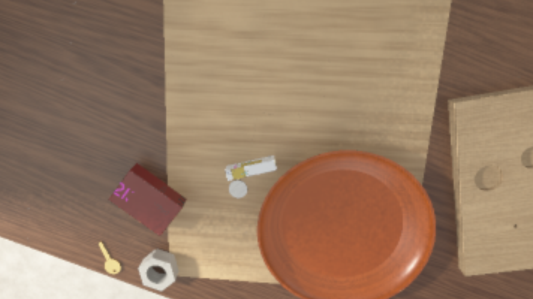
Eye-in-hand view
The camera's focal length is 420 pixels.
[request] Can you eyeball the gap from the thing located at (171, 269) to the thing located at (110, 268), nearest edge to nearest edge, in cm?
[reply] 3.0
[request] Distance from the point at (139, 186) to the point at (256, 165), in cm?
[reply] 12.6
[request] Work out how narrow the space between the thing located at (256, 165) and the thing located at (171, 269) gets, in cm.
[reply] 12.1
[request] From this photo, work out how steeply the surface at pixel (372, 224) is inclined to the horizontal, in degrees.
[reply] 0
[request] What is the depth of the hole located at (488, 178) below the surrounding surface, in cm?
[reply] 0.6
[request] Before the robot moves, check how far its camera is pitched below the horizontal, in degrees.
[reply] 73
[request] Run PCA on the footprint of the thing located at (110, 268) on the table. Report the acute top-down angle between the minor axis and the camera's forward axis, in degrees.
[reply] 79
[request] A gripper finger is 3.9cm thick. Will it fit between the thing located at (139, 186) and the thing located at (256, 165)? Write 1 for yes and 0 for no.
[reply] 1
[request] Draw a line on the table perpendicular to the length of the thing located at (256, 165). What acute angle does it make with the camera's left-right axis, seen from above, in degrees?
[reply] 73
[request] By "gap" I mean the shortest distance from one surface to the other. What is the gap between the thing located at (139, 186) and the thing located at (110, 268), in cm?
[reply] 6.6
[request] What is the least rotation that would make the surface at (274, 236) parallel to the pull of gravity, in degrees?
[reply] 62
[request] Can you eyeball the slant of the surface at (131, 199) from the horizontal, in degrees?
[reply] 0
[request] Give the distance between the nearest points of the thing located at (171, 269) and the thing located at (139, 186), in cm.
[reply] 3.2
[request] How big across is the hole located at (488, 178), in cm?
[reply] 2.7
